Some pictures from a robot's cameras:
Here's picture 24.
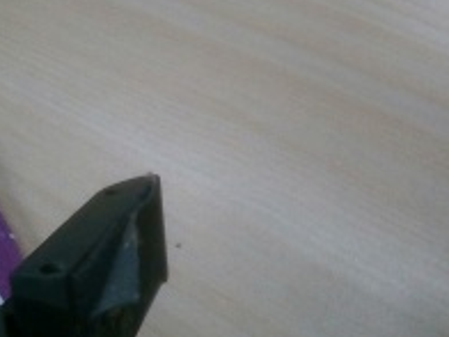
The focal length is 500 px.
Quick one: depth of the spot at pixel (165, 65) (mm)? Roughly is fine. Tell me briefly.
181 millimeters or so.
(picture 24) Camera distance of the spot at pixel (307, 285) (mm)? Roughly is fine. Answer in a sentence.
Its depth is about 132 millimeters.
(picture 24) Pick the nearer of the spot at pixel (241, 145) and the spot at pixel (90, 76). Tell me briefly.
The spot at pixel (241, 145), I think.
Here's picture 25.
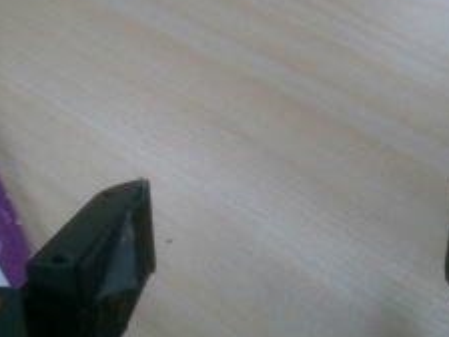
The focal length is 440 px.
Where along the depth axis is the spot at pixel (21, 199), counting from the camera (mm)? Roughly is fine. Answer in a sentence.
It's about 153 millimeters away.
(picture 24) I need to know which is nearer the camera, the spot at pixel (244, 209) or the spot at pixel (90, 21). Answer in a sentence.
That's the spot at pixel (244, 209).
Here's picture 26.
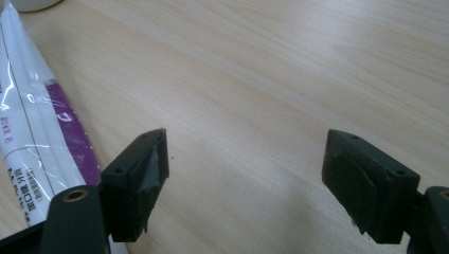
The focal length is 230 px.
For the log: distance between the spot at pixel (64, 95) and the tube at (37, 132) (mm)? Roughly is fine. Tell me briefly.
Just about 38 millimeters.
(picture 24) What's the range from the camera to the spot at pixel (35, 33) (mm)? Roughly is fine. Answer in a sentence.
It's 202 millimeters away.
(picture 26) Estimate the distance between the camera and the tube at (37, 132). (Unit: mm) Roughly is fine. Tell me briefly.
Roughly 119 millimeters from the viewpoint.
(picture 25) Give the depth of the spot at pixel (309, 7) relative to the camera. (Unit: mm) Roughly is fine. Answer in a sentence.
I'd say 183 millimeters.
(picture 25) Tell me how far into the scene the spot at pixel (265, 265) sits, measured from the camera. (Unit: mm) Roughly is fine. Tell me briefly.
Somewhere near 131 millimeters.
